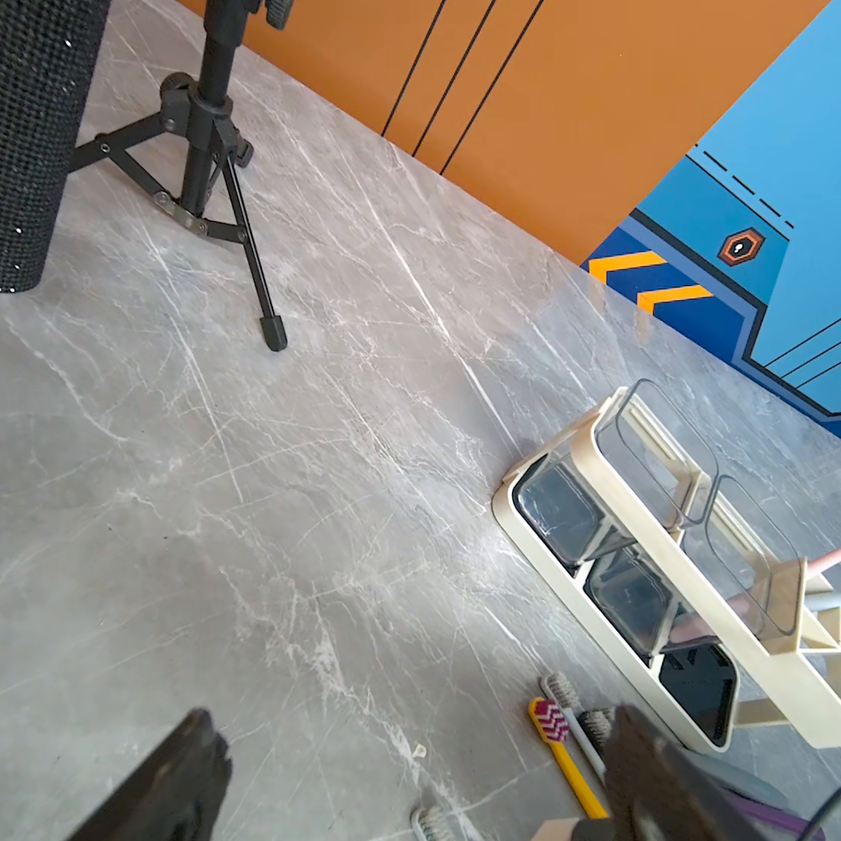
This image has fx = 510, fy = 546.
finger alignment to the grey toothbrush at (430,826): right: 0.006 meters, down: 0.186 meters
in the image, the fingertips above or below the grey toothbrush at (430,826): above
